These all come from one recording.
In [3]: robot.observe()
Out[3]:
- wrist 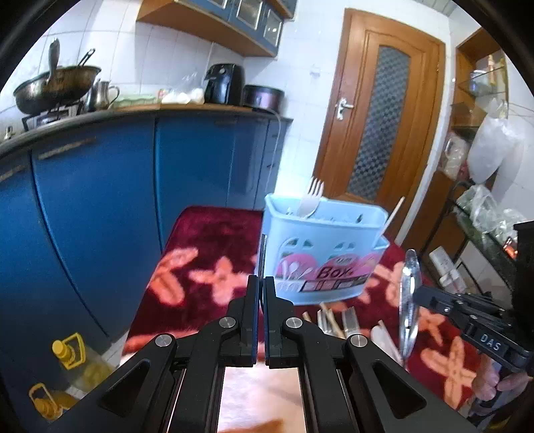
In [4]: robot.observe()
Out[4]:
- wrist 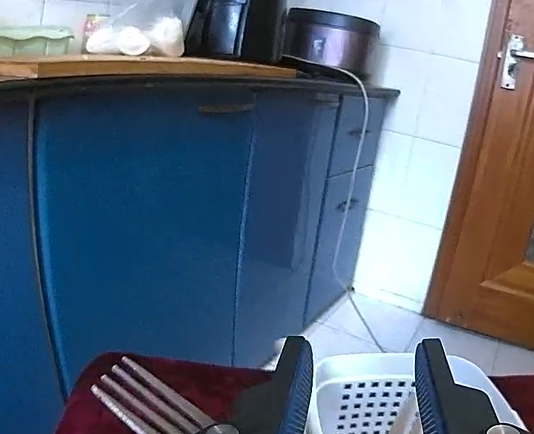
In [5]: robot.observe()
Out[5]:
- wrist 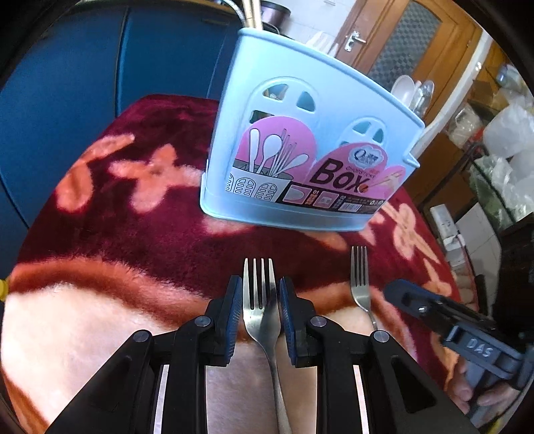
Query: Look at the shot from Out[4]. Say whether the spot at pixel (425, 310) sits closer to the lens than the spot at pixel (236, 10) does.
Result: no
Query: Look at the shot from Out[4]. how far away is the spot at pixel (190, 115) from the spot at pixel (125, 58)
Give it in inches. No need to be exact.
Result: Roughly 7 inches.
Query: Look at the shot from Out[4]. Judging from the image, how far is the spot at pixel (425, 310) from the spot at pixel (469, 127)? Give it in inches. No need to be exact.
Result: About 27 inches apart.
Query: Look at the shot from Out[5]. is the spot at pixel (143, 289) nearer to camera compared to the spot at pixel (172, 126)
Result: yes
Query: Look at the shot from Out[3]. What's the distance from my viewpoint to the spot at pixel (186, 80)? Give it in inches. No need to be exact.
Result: Around 31 inches.
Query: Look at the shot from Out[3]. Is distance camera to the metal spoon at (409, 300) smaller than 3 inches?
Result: no
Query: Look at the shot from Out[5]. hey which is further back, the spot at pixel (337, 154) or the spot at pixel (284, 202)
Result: The spot at pixel (284, 202) is farther.
